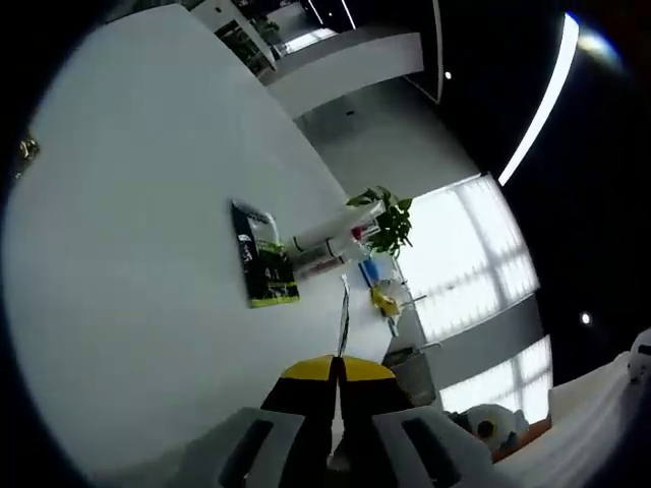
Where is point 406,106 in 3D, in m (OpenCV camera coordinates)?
(1.093, -2.336, 2.582)

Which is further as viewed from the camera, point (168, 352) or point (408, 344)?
point (408, 344)

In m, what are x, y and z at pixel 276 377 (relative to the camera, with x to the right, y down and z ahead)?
(-0.068, 0.137, 0.212)

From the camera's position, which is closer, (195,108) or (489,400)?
(195,108)

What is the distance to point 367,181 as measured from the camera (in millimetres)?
2634

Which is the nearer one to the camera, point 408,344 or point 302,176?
point 302,176

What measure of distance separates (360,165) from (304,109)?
42.55 inches

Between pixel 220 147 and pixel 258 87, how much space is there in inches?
22.75

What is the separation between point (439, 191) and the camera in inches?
94.66

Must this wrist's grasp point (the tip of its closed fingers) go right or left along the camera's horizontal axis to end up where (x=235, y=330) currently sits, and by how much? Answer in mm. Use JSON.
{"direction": "left", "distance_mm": 97}

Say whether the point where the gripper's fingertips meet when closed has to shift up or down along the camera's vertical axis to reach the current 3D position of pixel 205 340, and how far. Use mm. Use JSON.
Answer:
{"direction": "down", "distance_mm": 21}

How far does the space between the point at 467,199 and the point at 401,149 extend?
3.597 feet

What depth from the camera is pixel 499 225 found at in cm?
212.9

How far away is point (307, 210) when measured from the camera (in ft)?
1.899

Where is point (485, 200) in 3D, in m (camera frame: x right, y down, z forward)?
(1.940, -0.737, 2.217)

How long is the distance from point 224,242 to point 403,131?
312.3 centimetres

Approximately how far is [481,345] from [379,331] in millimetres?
2139

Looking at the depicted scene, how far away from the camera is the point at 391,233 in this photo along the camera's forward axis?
1.099 metres

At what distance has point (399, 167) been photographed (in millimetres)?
2541

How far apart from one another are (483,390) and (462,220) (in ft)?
7.429

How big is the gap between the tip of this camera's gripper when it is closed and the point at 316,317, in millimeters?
260

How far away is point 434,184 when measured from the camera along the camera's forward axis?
2.404m

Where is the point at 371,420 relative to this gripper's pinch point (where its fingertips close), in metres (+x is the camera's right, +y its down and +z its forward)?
(0.014, 0.001, -0.071)

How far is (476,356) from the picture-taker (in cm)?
202.5

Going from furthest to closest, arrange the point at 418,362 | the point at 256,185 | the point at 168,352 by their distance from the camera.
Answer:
1. the point at 418,362
2. the point at 256,185
3. the point at 168,352

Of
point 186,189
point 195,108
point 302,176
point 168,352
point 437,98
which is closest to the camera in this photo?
point 168,352

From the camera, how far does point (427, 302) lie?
2315mm
